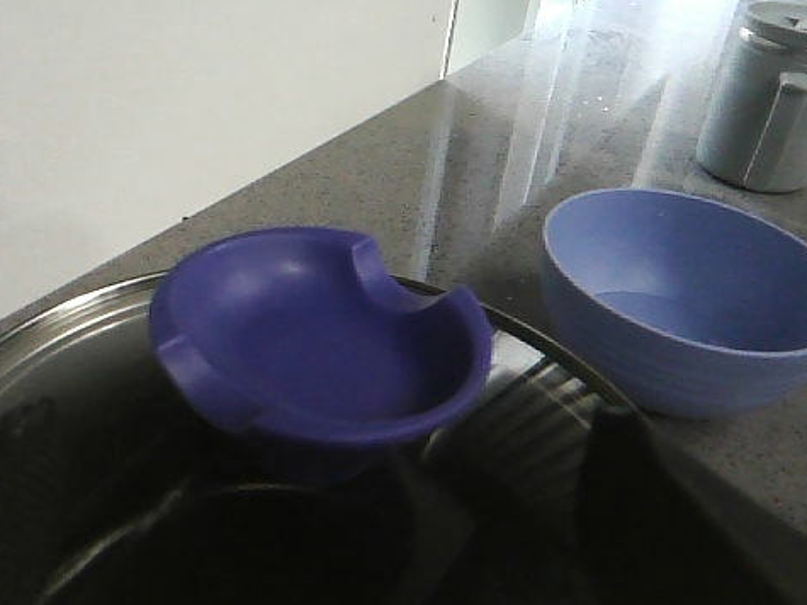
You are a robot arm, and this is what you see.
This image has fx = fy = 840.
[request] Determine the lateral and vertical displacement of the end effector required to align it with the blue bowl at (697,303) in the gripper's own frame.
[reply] 21.5 centimetres to the right, 14.1 centimetres down.
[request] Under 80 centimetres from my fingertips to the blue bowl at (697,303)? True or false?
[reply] True.
